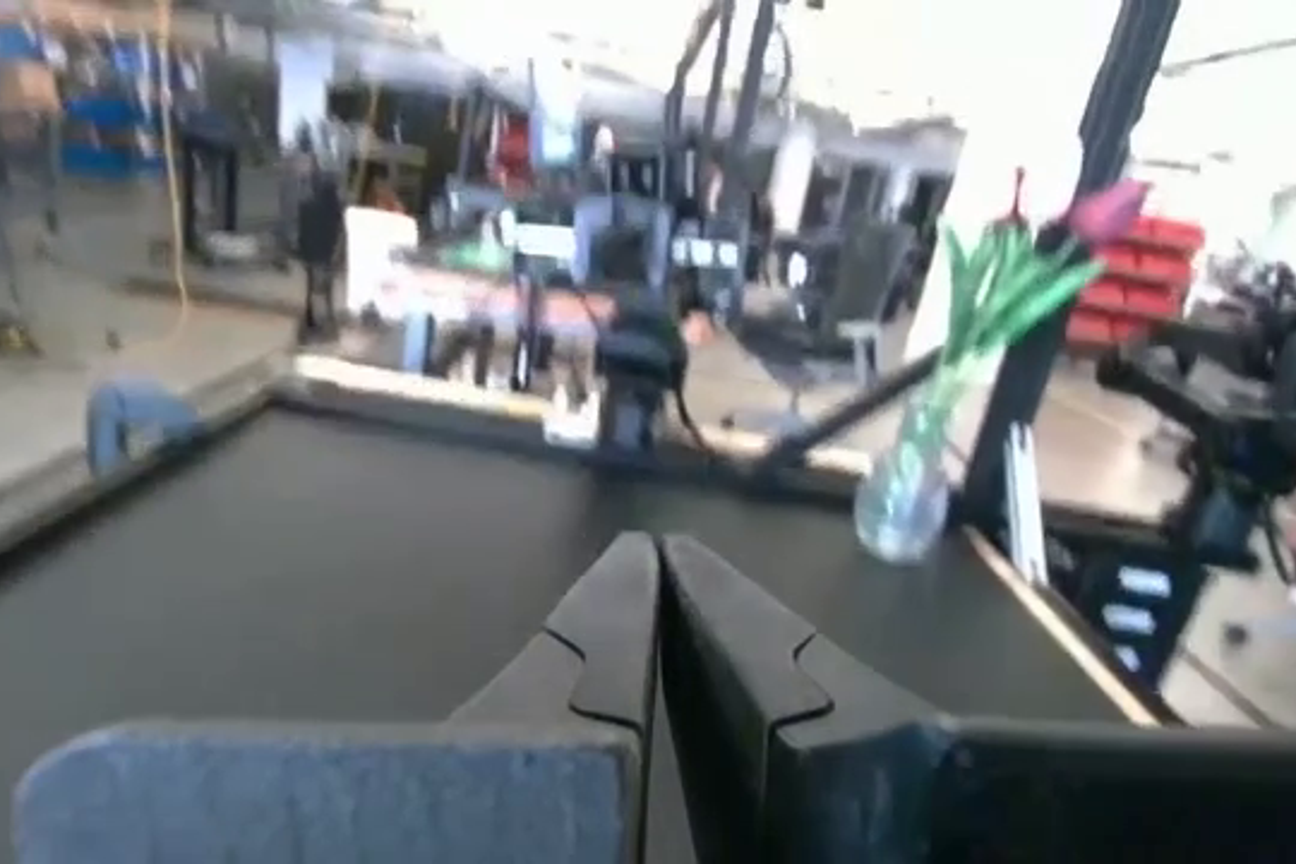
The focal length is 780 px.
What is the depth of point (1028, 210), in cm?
52.2
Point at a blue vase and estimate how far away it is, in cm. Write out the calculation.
Position in the image: (903, 493)
Edge pixels: (868, 479), (949, 482)
Size in pixels = √((949 − 868)² + (482 − 479)²) = 81 px
Actual size ≈ 6.6 cm
Distance = focal length × actual size ÷ size in pixels = 780 × 6.6 ÷ 81 = 63.6 cm
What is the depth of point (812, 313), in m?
1.858
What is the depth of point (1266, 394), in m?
0.715
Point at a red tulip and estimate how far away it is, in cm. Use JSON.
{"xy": [1100, 217], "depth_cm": 53.0}
